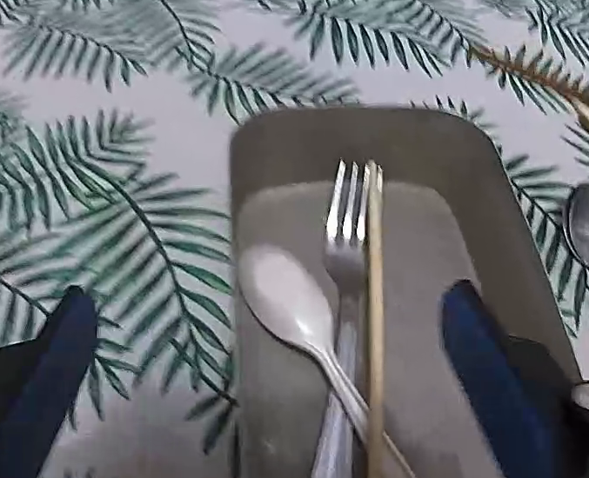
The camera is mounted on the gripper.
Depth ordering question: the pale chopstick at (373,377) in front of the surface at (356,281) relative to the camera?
yes
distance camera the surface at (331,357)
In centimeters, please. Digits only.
21.4
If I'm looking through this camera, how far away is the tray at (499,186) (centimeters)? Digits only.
23.2
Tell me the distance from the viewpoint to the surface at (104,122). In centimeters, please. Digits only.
29.7
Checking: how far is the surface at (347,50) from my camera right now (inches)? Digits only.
13.9
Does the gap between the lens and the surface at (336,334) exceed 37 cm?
no
